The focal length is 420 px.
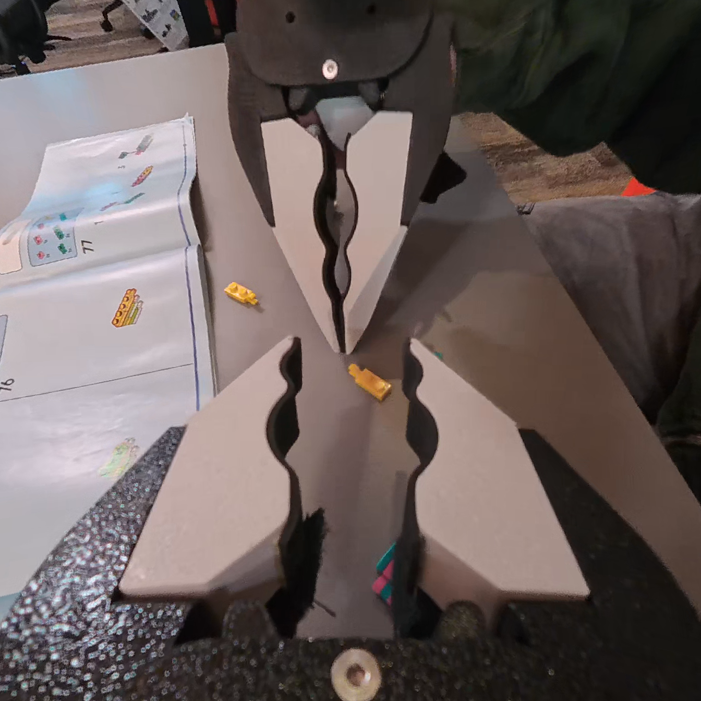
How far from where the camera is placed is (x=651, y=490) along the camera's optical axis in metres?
0.158

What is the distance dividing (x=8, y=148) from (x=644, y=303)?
0.560m

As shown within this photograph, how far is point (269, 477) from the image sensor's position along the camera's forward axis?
79 mm

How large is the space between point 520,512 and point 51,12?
455.7 centimetres

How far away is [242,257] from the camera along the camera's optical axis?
0.269 m

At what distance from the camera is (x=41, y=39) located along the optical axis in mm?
1691

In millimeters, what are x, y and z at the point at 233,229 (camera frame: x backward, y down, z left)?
(-287, -79, 78)

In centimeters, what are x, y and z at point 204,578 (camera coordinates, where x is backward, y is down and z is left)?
(-6.1, 3.5, 2.2)

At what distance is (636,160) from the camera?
303 mm

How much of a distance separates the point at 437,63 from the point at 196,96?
0.339 metres

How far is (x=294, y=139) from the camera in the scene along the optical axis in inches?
7.09

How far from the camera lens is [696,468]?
24.5cm

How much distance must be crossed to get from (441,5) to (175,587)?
0.251 meters

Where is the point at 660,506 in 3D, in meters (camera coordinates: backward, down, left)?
(-0.154, 0.060, -0.118)

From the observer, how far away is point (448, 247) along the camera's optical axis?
25.7 centimetres

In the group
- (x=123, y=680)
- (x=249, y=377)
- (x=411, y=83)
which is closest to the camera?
(x=123, y=680)

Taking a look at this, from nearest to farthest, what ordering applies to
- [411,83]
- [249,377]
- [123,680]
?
[123,680], [249,377], [411,83]

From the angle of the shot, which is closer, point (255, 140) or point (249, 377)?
point (249, 377)

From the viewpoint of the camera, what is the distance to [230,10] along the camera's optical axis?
7.436ft

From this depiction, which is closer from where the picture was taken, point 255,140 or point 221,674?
point 221,674

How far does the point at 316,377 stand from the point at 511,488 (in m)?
0.138

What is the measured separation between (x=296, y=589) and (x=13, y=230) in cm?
28.7
